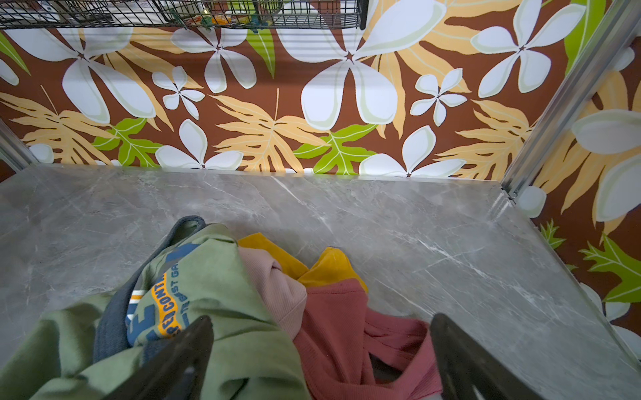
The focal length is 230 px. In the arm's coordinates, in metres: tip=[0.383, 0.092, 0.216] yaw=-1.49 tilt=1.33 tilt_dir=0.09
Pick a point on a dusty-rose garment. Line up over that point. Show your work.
Dusty-rose garment: pixel (346, 332)
Going straight down, the gripper lands: below the image
Offset right in the image ≈ 0.024 m
Offset up in the image ≈ 0.049 m
Image right, in the arm's axes = (cos(yaw), sin(yaw)) = (cos(-1.49), sin(-1.49)) = (0.081, -0.997)
Image up, in the arm's axes = (-sin(yaw), cos(yaw)) = (0.997, 0.081)
Move = offset right × image right + offset up × image up = 0.024 × (0.081, -0.997) + 0.049 × (0.997, 0.081) = (0.051, -0.020) m
Target = tip + move = (0.383, 0.092) + (0.051, -0.020) = (0.434, 0.072) m
Length of the move = √(0.051² + (-0.020)²) = 0.055 m
Already lined up (within 0.02 m)? 0.055 ≥ 0.02, so no
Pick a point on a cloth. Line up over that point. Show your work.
Cloth: pixel (332, 270)
Going straight down, the gripper lands: below the image
Offset right in the image ≈ 0.015 m
Offset up in the image ≈ 0.138 m
Image right, in the arm's axes = (cos(yaw), sin(yaw)) = (cos(-1.49), sin(-1.49)) = (0.081, -0.997)
Image up, in the arm's axes = (-sin(yaw), cos(yaw)) = (0.997, 0.081)
Move = offset right × image right + offset up × image up = 0.015 × (0.081, -0.997) + 0.138 × (0.997, 0.081) = (0.139, -0.004) m
Target = tip + move = (0.383, 0.092) + (0.139, -0.004) = (0.522, 0.088) m
Length of the move = √(0.139² + (-0.004)²) = 0.139 m
Already lined up (within 0.02 m)? 0.139 ≥ 0.02, so no
